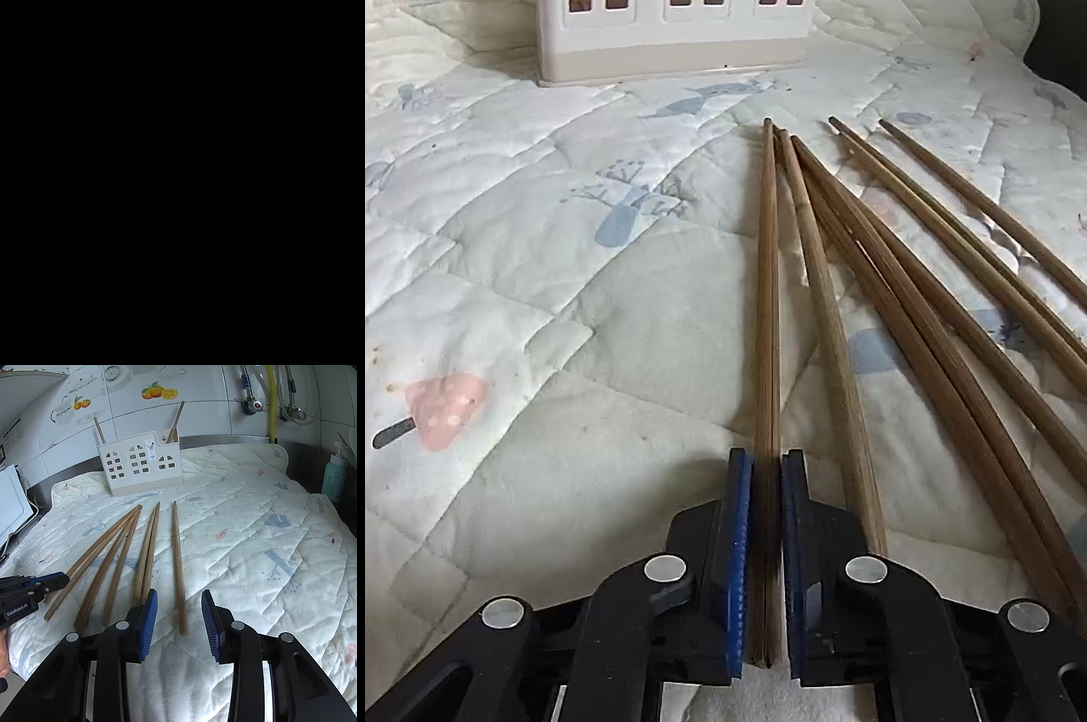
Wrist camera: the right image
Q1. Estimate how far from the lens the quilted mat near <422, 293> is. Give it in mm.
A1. It's 160 mm away.

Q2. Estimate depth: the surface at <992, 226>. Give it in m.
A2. It's roughly 0.212 m from the lens.

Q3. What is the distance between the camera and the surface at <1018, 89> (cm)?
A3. About 37.3 cm.

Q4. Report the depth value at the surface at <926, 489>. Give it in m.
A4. It's 0.128 m away.

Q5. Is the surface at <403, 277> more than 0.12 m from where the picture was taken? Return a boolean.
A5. true

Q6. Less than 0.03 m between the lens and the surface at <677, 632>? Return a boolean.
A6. false

